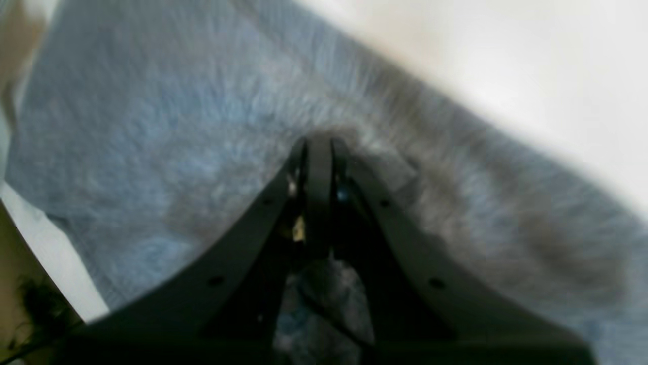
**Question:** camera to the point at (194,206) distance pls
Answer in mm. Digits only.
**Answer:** 146

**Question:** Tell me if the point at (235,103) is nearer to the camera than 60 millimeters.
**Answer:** no

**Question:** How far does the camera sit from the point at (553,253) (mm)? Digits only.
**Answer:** 100

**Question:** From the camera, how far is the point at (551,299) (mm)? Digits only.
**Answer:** 101

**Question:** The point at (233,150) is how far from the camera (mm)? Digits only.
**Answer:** 133

